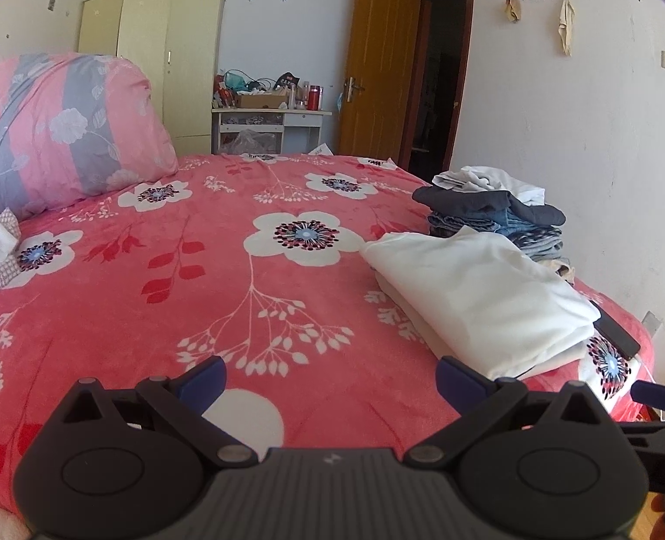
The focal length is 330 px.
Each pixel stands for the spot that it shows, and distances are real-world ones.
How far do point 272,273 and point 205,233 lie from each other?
21.0 centimetres

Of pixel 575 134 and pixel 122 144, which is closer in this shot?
pixel 122 144

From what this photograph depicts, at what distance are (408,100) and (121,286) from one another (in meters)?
2.813

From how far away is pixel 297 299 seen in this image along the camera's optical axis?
45.2 centimetres

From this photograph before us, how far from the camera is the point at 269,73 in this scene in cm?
219.3

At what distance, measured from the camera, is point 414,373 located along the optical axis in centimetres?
34.0

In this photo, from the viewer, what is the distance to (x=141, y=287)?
44.0cm

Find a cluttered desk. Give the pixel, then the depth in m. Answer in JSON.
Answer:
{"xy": [270, 112], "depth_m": 2.070}

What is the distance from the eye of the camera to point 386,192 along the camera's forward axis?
99.1cm

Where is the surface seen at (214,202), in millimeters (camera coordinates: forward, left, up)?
(768, 295, 171)

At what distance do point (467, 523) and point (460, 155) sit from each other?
7.482 ft

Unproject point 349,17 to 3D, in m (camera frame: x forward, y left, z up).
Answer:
(2.086, -0.145, 2.110)

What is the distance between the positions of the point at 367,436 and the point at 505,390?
216mm

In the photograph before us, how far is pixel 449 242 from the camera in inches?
18.65

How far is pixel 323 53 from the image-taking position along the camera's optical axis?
221.1 cm

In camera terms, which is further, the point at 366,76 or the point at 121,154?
the point at 366,76

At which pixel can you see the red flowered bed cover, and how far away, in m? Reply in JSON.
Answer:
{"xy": [198, 269], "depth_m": 0.506}

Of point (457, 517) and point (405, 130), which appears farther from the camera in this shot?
point (405, 130)

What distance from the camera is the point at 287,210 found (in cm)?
75.6
